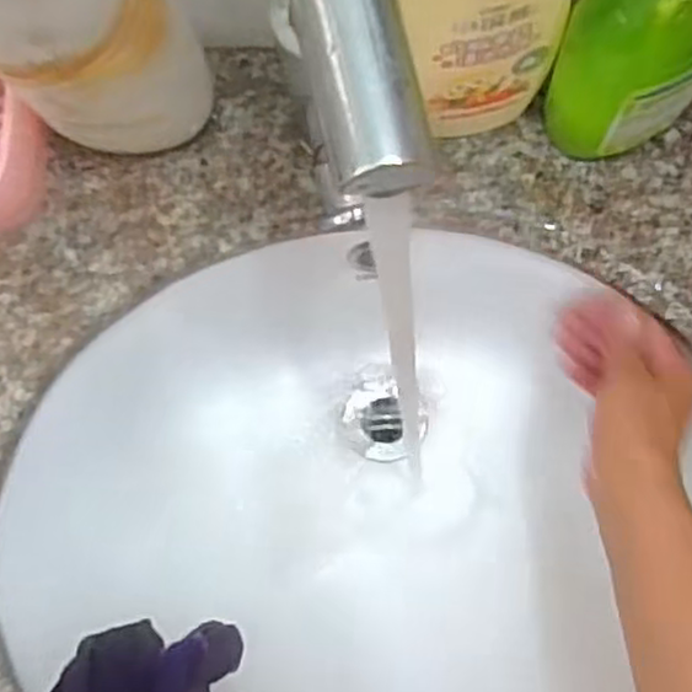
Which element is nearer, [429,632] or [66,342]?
[66,342]

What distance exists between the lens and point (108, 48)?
37.9 centimetres

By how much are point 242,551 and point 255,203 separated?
0.795 ft

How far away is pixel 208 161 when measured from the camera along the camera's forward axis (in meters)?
0.493

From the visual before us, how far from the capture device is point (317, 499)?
0.608 meters

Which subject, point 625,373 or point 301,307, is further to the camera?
point 301,307

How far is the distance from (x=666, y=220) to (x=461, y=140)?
0.125 metres

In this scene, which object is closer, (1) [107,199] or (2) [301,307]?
(1) [107,199]

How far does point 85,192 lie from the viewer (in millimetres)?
495

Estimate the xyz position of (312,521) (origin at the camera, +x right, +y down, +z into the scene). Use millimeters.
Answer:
(-22, 125, 604)

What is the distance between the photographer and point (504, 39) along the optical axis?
396 mm

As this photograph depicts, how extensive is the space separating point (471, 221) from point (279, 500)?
0.810 feet

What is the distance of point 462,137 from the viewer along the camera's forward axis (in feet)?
1.588

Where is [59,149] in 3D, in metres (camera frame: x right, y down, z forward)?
(-0.150, -0.104, 0.500)

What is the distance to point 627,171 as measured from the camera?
47.7 cm

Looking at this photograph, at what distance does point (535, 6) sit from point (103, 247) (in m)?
0.257

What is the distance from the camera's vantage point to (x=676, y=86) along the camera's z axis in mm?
412

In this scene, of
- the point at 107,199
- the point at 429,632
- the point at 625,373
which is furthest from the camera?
the point at 429,632

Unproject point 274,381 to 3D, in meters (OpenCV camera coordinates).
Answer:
(-0.047, 0.026, 0.605)

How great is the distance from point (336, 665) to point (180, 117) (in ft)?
1.180

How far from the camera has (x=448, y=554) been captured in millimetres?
591

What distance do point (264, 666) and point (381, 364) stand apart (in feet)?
0.732

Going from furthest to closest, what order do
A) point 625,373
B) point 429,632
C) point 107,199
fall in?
point 429,632, point 107,199, point 625,373
